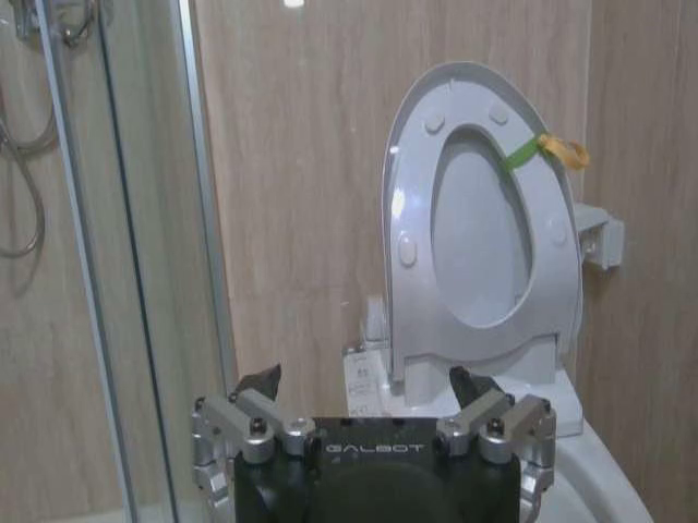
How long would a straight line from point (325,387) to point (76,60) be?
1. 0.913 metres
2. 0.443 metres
1
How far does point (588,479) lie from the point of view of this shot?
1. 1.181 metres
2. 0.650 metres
2
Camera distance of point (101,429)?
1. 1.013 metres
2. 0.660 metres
1
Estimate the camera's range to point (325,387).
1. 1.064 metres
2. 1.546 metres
1
